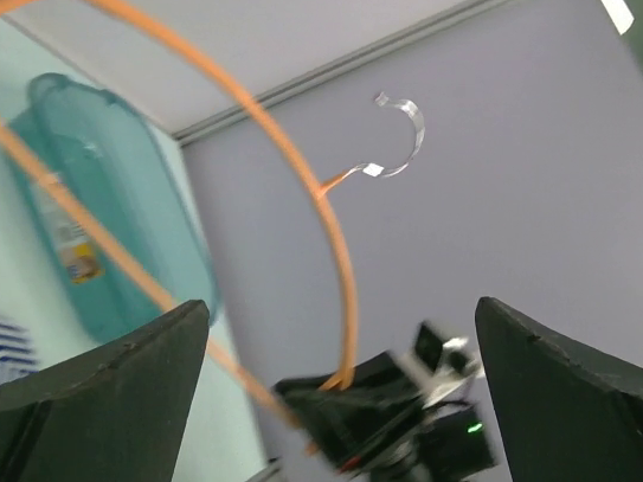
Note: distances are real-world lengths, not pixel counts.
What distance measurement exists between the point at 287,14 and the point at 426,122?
351mm

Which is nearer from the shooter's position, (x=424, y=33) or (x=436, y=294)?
(x=436, y=294)

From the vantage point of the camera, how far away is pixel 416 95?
3.269ft

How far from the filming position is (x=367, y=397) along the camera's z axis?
37.4 centimetres

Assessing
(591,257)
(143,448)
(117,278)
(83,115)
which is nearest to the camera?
(143,448)

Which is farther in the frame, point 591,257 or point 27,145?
point 591,257

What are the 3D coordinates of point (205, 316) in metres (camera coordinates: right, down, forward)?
(-0.037, 0.024, 0.150)

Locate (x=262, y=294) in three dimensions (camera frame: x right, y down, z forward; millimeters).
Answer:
(-125, 114, 987)

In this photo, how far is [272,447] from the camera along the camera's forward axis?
0.914 metres

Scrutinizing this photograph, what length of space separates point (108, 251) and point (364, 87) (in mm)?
702

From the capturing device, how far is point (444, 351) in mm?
407

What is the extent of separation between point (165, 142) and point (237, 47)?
0.852 feet

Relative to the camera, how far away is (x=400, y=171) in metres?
0.970

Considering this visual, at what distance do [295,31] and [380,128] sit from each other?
26.0cm

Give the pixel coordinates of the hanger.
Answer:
(345, 263)

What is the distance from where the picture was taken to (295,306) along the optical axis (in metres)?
0.965

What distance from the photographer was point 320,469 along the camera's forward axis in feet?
2.899

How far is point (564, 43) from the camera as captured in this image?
0.932 metres
